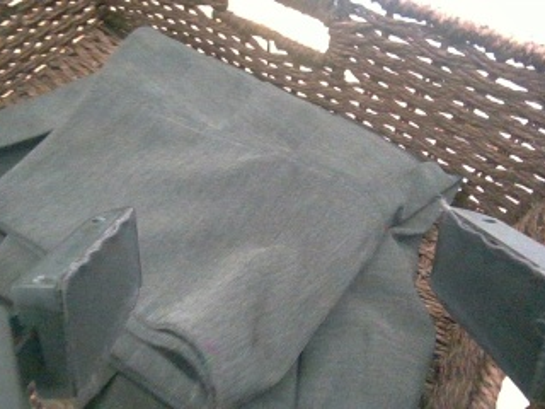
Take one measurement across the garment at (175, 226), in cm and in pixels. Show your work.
Actual span: about 24.5 cm
Opposite edges: (24, 156), (431, 344)
Span in pixels = sqrt((431 - 24)^2 + (344 - 156)^2) = 448 px
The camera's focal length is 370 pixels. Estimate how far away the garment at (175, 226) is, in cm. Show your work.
Distance = focal length * actual span / span in pixels = 370 * 24.5 / 448 = 20.2 cm
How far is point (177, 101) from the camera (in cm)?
24.4
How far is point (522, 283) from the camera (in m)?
0.069
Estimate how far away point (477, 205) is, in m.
0.240
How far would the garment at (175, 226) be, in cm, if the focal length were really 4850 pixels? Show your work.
Distance = focal length * actual span / span in pixels = 4850 * 24.5 / 448 = 265.2 cm
